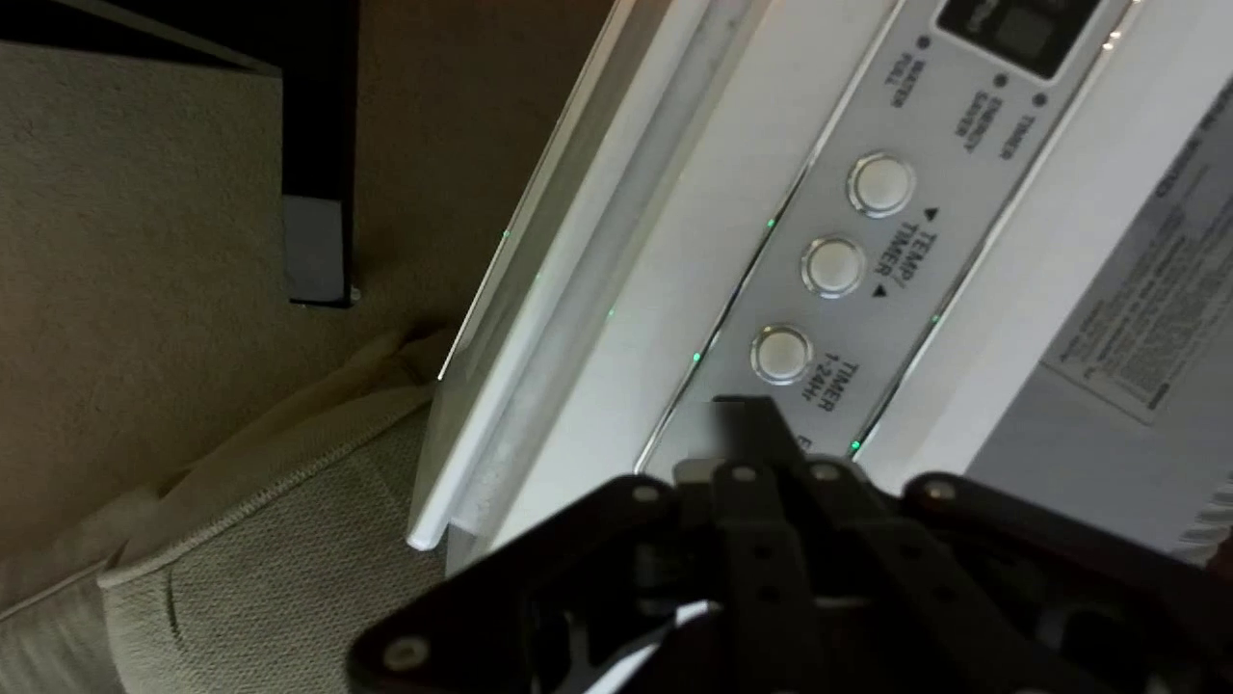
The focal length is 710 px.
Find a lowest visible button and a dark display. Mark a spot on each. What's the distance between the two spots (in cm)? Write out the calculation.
Lowest visible button: at (781, 355), depth ≈ 18.2 cm
Dark display: at (1025, 30), depth ≈ 16.4 cm
Difference across the image ≈ 9.2 cm
Depth difference = 18.2 − 16.4 = 1.8 cm
Distance = √(difference across the image² + depth difference²) = √(9.2² + 1.8²) = 9.4 cm
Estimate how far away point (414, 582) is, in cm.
35.7
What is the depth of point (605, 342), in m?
0.193
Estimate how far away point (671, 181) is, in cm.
18.6
